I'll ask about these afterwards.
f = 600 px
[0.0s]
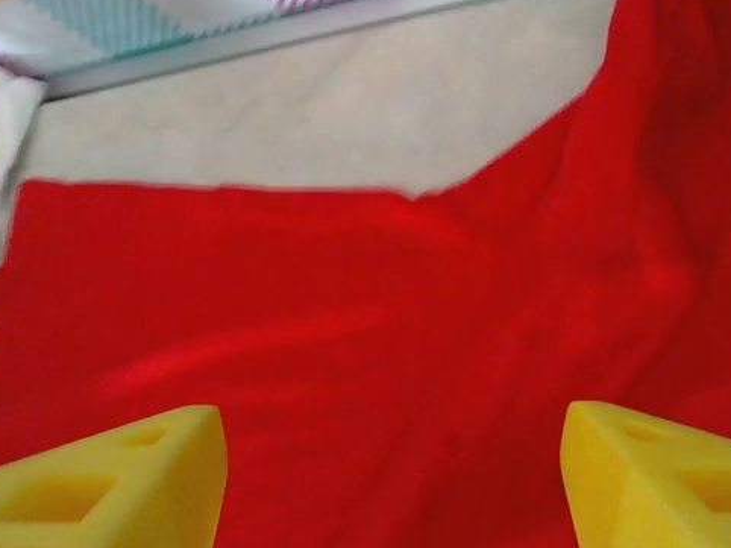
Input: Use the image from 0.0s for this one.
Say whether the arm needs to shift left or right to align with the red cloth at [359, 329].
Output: left
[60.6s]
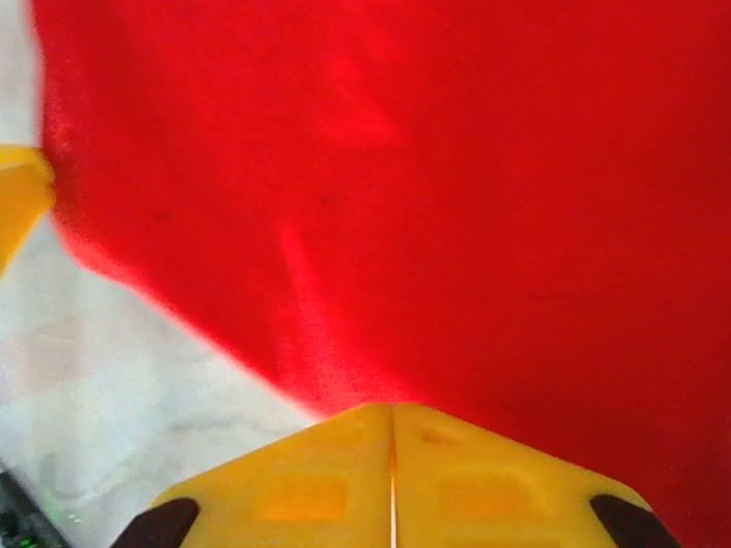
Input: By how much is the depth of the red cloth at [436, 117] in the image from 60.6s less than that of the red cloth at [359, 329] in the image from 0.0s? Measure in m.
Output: 0.202 m
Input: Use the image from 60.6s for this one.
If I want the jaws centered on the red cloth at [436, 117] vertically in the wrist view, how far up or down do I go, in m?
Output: 0.033 m up
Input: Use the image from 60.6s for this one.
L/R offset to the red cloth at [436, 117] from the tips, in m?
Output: 0.010 m right
